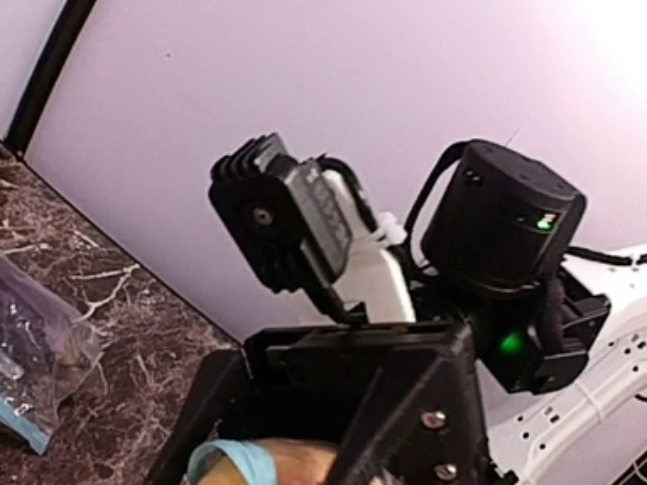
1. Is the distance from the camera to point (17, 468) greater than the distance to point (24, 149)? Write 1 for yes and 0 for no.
0
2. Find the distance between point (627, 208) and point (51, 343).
Approximately 24.3 inches
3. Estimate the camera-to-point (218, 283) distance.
Approximately 30.4 inches
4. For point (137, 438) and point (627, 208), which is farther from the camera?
Point (627, 208)
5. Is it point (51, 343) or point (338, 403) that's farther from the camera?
Point (51, 343)
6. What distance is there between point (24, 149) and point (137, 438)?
Approximately 22.2 inches
